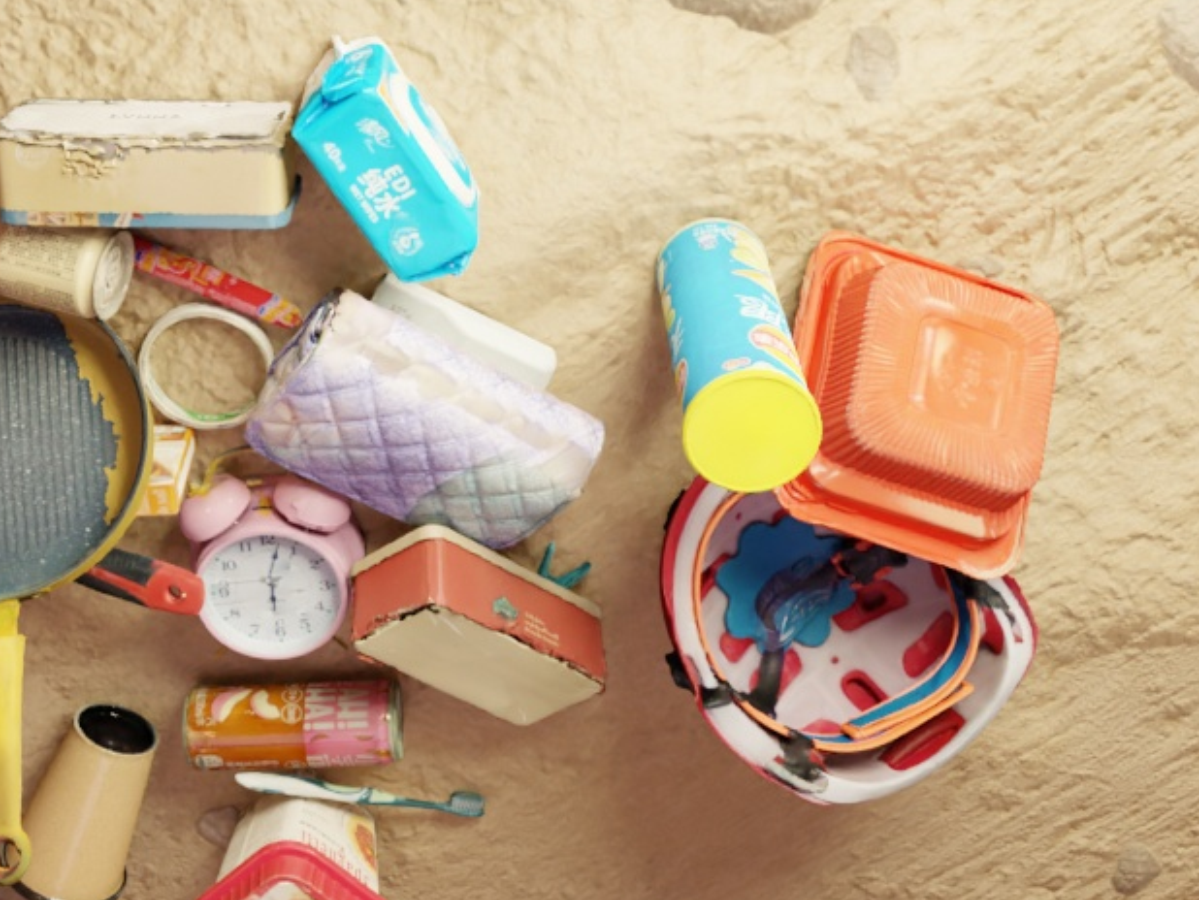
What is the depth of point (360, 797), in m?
1.24
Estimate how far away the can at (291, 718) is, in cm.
122.7
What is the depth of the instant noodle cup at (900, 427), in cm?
103.8
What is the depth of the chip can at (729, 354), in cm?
100.4
